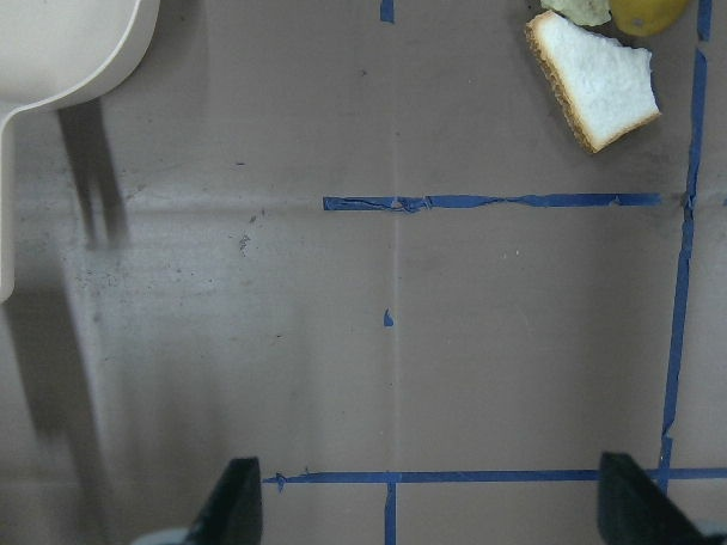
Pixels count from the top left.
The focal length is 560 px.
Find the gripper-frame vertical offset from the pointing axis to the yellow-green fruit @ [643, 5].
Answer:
For the arm to point straight at the yellow-green fruit @ [643, 5], its up/down shift in the end effector's frame is 207 mm up.
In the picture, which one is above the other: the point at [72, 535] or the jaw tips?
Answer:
In the picture, the jaw tips are above the point at [72, 535].
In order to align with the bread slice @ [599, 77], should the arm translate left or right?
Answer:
The bread slice @ [599, 77] is positioned to the gripper's right.
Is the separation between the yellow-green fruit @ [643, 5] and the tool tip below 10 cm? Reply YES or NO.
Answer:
NO
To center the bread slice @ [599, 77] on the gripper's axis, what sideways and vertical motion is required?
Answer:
In the gripper's frame, pointing the fingers straight at the bread slice @ [599, 77] calls for a shift of 145 mm right and 169 mm up.
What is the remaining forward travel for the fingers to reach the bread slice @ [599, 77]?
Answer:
The forward offset of the bread slice @ [599, 77] from the gripper's fingertips along the approach axis is 269 mm.
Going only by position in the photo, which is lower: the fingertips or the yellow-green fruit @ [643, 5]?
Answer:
In the photo, the fingertips appear lower than the yellow-green fruit @ [643, 5].
